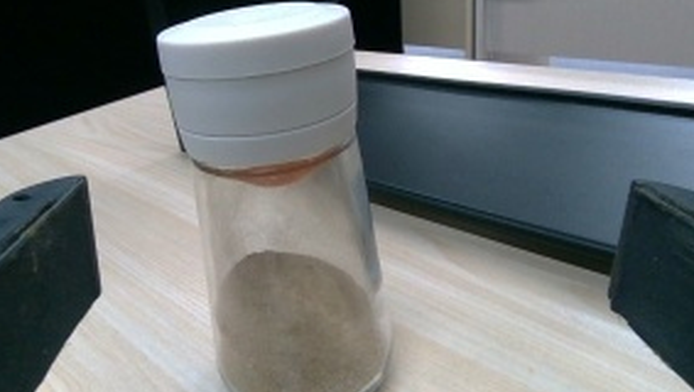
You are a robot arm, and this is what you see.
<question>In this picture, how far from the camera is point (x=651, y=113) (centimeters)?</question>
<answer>Maybe 42.7 centimeters.</answer>
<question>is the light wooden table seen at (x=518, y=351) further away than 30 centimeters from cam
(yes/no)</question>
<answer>No</answer>
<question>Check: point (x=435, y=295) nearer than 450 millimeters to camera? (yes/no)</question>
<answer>Yes</answer>
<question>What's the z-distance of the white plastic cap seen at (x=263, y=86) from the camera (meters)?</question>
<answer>The camera is 0.146 meters from the white plastic cap seen at (x=263, y=86).</answer>
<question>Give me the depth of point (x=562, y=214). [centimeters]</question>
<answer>Approximately 31.0 centimeters.</answer>
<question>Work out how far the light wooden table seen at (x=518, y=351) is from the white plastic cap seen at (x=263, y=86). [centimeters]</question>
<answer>It comes to 15.4 centimeters.</answer>
